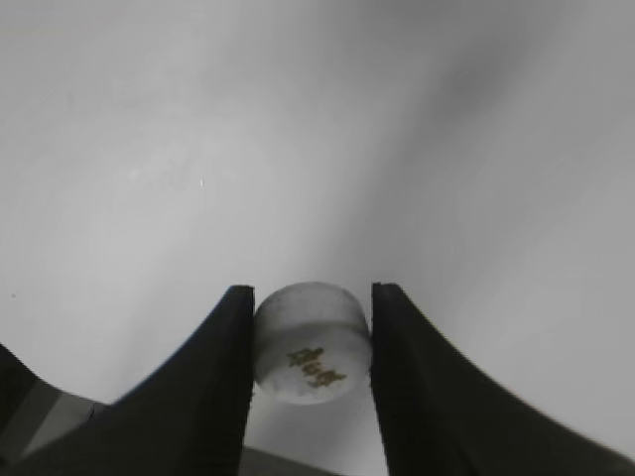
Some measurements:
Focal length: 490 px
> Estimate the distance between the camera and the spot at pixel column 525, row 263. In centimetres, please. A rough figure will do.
28 cm
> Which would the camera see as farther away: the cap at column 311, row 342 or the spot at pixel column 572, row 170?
the spot at pixel column 572, row 170
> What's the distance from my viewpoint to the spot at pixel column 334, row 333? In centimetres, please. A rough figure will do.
11 cm
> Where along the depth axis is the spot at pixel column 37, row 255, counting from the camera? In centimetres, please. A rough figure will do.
27 cm
